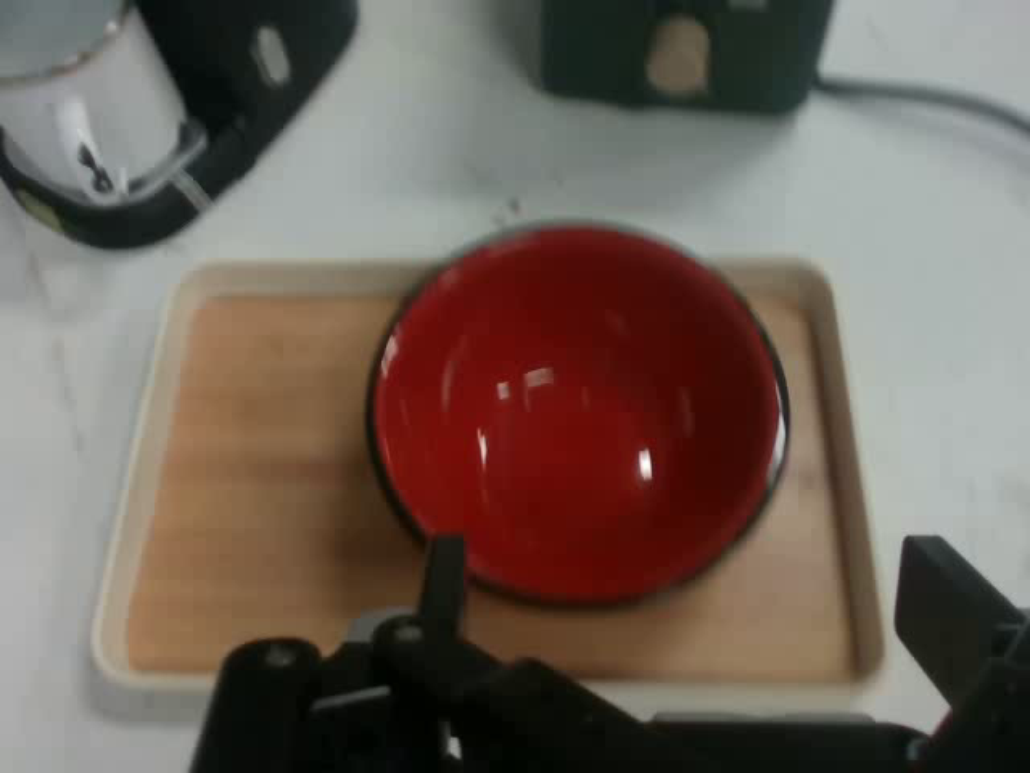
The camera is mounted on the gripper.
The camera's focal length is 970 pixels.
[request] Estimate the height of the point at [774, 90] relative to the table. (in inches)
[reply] 0.9 inches.
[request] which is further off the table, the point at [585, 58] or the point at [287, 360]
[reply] The point at [585, 58].
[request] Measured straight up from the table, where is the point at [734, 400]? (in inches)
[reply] 1.6 inches.
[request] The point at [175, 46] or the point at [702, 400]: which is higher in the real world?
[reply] The point at [175, 46].
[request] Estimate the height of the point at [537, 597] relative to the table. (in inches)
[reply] 2.0 inches.
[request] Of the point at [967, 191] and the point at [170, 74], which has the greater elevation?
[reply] The point at [170, 74].
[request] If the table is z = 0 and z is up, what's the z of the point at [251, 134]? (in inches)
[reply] 0.7 inches.
